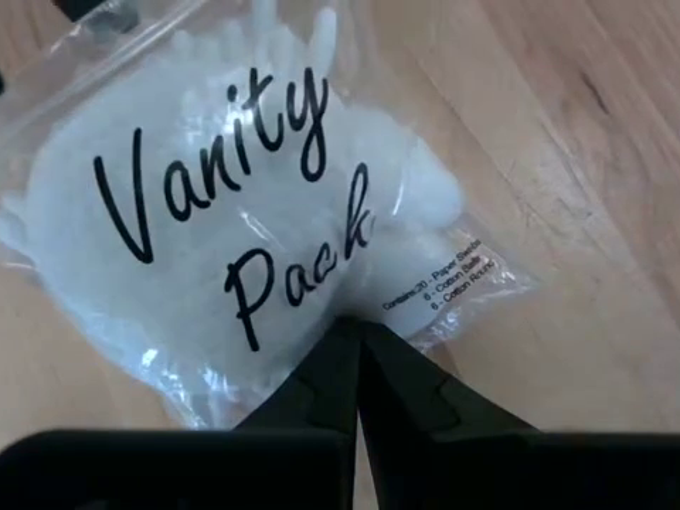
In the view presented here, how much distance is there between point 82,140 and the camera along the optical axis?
8.2cm

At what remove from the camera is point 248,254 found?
89 millimetres

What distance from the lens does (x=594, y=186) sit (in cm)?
10.0

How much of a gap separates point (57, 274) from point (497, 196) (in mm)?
93

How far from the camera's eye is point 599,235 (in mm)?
99

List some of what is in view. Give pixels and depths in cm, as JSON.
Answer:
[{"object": "Vanity Pack bag", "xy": [231, 213], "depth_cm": 8.7}]

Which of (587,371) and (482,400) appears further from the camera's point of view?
(587,371)

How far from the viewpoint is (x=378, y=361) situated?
0.081 meters

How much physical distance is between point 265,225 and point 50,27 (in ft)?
0.363

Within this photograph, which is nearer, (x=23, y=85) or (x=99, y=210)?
(x=99, y=210)

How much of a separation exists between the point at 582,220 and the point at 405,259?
39 millimetres

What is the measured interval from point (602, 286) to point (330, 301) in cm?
5.6

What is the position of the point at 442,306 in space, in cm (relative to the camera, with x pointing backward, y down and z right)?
(-9.8, 1.1, 2.1)

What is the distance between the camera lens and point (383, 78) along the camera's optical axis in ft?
0.366

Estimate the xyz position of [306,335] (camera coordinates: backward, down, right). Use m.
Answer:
(-0.094, 0.016, -0.007)

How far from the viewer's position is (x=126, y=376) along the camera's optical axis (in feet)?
0.402

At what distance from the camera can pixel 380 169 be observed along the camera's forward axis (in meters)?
0.096

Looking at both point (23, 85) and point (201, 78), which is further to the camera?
point (23, 85)
